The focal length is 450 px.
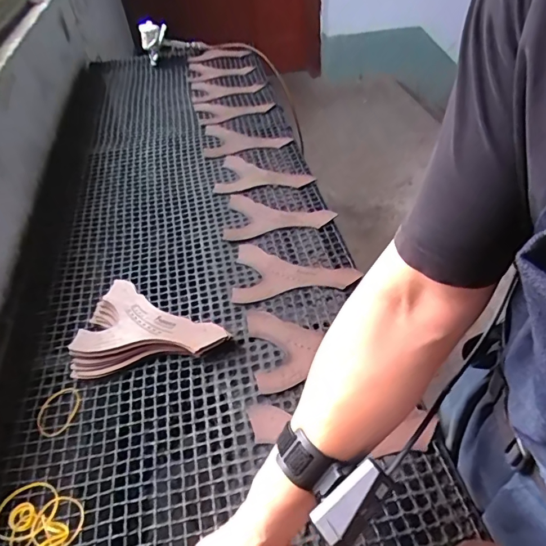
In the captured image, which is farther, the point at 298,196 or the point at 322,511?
the point at 298,196

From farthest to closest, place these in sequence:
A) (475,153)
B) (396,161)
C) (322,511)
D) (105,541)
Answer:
(396,161)
(105,541)
(322,511)
(475,153)

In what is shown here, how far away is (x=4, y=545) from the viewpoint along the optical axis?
1.657ft

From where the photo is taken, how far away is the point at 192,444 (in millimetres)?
583

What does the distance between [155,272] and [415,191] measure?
169.9 cm

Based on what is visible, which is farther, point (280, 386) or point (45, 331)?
point (45, 331)

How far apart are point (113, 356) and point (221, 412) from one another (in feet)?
0.599

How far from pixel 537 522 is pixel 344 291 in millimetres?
438

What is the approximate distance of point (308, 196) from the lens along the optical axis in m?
0.974

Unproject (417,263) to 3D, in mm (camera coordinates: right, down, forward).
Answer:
(105, -7, 325)

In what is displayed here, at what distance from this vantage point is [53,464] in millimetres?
575

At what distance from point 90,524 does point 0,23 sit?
1.116 meters

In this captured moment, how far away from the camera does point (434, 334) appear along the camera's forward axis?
35.0 cm

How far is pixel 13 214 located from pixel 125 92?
82.9cm

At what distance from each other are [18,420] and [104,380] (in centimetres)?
12.1

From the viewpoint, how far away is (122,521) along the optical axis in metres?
0.518

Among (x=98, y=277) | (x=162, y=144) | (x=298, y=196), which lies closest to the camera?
(x=98, y=277)

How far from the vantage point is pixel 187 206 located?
1.009 m

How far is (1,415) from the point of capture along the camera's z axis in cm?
61.9

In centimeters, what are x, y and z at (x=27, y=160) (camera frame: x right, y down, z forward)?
(-52.7, -24.1, 95.8)

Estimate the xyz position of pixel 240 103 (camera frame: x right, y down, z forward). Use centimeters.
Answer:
(-10.0, -51.3, 135.3)

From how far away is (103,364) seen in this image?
25.74 inches

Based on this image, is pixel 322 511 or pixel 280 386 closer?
pixel 322 511
